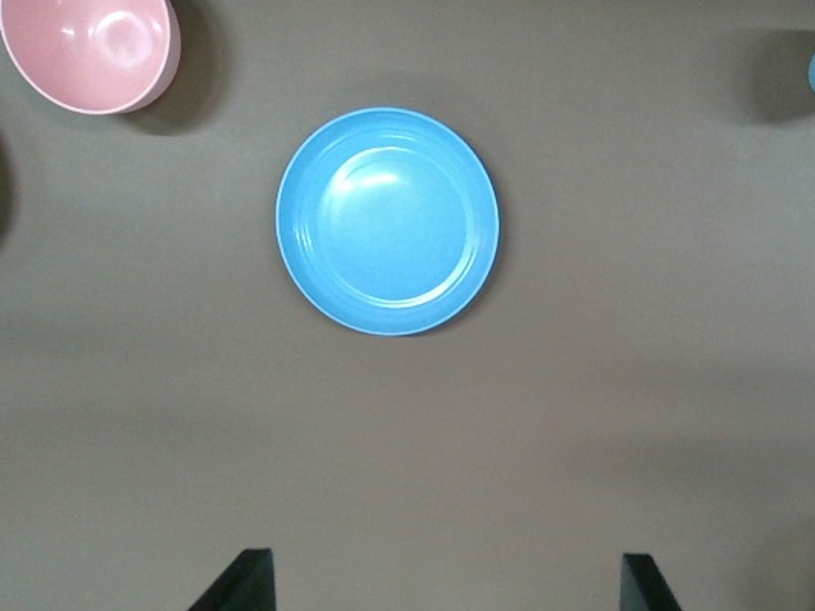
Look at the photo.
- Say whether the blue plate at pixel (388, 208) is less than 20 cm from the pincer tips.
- No
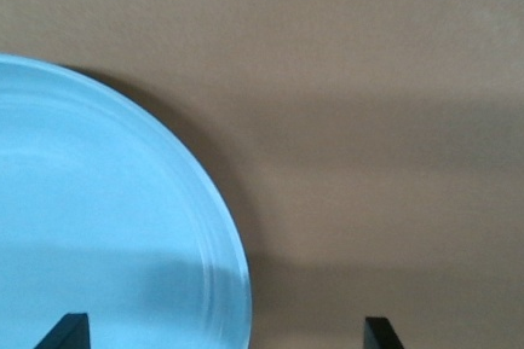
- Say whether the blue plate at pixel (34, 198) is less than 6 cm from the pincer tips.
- No
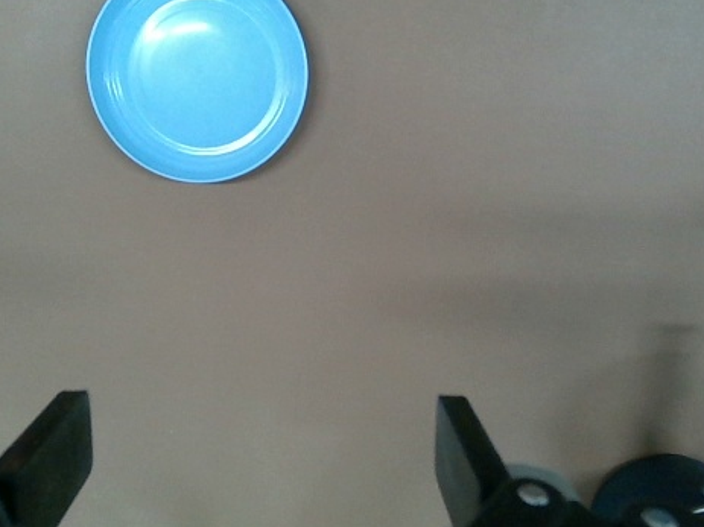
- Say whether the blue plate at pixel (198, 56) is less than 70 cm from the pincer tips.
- Yes
